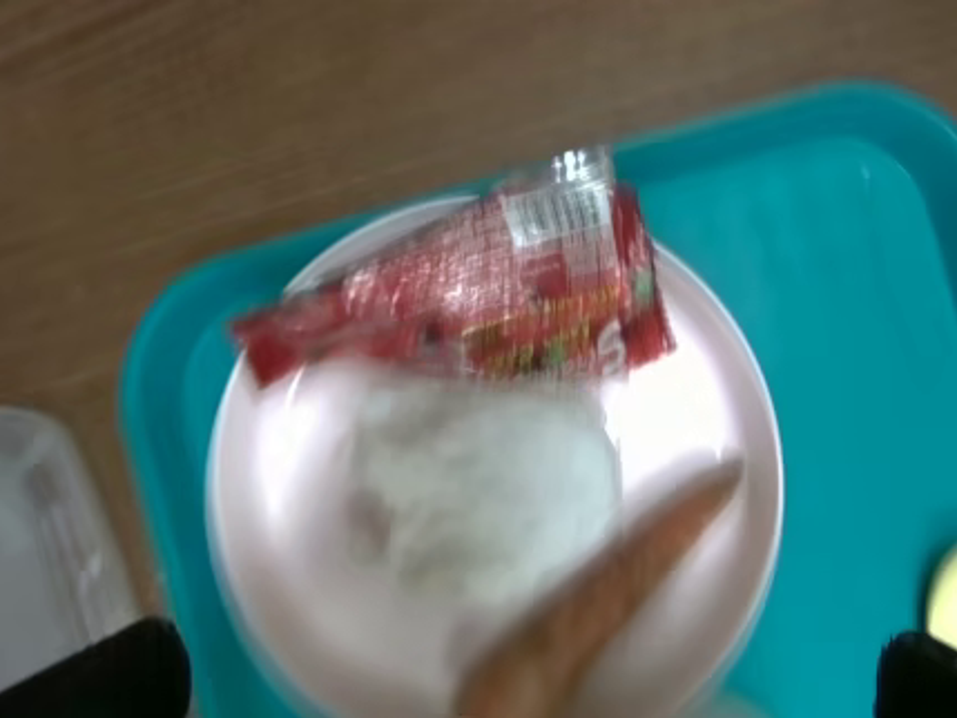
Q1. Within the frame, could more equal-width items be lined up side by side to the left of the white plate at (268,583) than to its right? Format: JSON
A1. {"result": "no"}

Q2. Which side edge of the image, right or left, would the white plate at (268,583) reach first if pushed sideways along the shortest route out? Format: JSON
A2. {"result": "left"}

